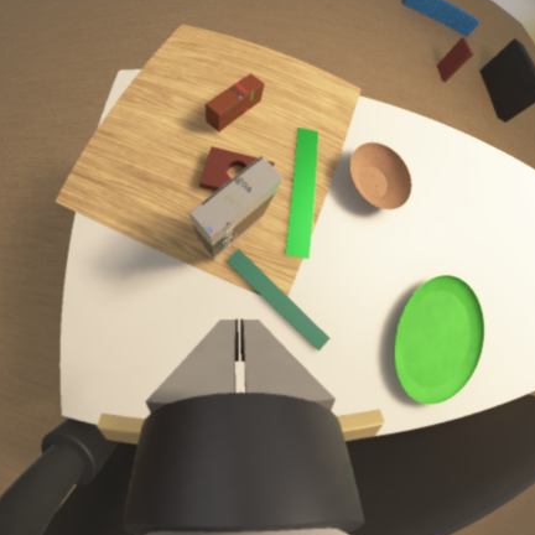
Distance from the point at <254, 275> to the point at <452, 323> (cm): 33
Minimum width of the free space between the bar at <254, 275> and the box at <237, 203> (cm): 1
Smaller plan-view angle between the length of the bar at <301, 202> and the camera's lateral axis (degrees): 83
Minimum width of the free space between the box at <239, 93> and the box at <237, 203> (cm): 11
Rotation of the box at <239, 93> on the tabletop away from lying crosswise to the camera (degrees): 46
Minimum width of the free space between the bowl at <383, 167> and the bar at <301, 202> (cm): 5
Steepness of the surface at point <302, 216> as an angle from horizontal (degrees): 0
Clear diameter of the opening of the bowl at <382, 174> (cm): 10
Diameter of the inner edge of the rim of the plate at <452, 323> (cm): 20
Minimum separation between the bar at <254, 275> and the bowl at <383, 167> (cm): 16
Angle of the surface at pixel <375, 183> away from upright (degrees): 90
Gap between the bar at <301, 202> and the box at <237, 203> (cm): 4
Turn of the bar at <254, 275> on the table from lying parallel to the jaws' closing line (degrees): 45
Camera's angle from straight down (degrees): 11
